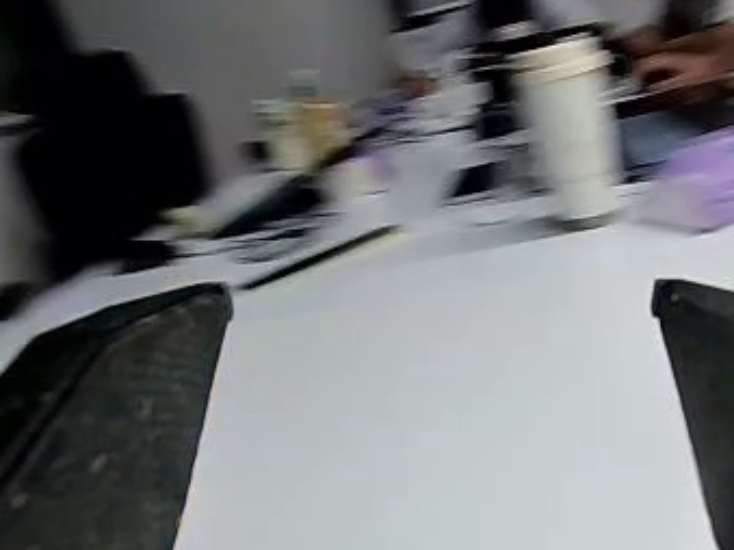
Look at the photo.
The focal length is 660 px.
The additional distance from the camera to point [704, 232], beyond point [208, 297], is 445 millimeters.
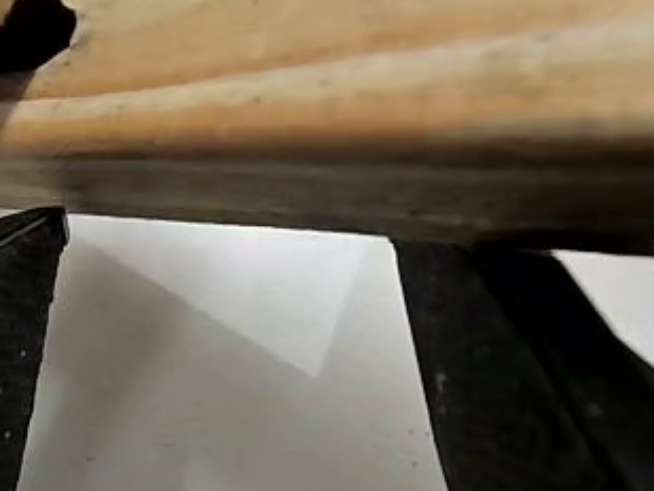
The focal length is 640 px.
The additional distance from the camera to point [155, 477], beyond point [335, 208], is 57 millimeters.
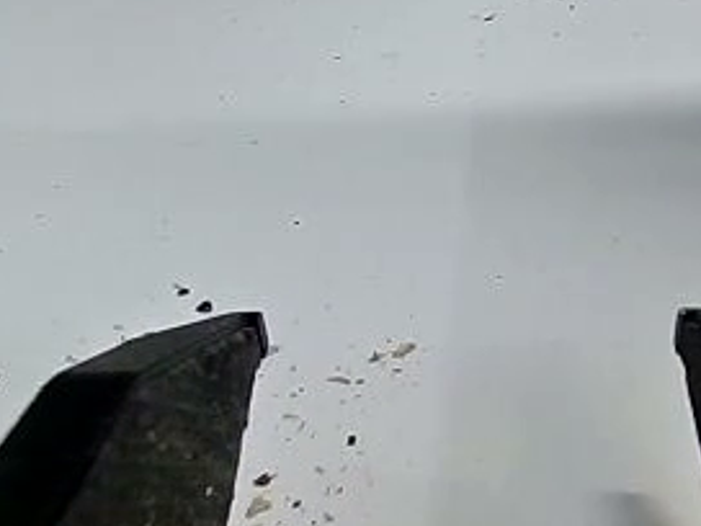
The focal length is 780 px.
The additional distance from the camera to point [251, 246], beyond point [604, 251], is 26 millimeters.
